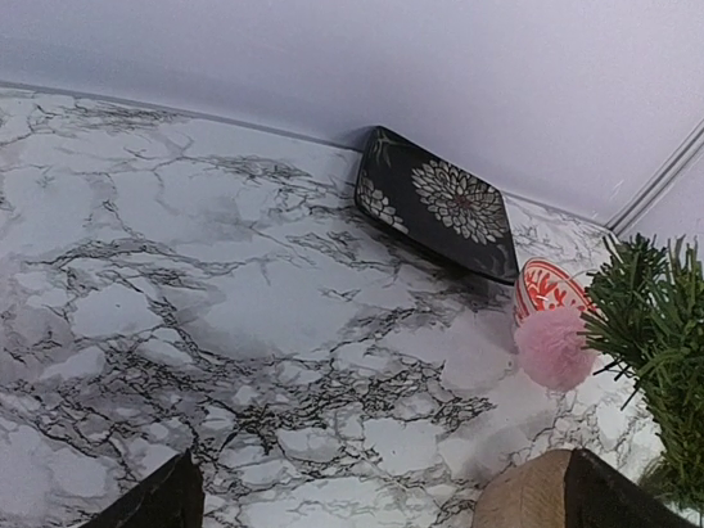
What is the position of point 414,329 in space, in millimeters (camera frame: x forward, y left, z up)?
(349, -51, -54)

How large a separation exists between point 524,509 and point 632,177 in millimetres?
749

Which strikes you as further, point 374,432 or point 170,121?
point 170,121

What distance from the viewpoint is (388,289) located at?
36.8 centimetres

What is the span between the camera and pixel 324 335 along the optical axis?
0.308m

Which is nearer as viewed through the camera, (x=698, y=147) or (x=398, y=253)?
(x=398, y=253)

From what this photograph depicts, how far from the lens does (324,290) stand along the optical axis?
335 millimetres

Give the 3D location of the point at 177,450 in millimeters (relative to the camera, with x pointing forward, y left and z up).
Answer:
(209, 96, -101)

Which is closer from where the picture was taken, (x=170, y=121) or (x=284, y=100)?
(x=170, y=121)

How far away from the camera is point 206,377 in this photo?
24.6 cm

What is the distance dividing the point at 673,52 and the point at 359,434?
716 mm

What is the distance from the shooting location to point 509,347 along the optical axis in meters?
0.388

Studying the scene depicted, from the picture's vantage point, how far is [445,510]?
249 millimetres

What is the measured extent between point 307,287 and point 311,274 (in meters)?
0.015

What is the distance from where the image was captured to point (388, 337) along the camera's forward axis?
33.2cm

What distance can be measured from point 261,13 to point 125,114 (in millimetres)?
168

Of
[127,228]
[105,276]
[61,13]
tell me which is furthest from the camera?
[61,13]

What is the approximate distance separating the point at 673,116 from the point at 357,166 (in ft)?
2.026

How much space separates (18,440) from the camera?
0.168 meters

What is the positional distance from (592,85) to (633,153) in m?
0.224

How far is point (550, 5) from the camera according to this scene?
1.397 ft

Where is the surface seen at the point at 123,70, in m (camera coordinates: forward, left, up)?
(0.383, 0.243, 0.201)

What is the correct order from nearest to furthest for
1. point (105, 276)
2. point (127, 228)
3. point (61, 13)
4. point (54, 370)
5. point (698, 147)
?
1. point (54, 370)
2. point (105, 276)
3. point (127, 228)
4. point (61, 13)
5. point (698, 147)
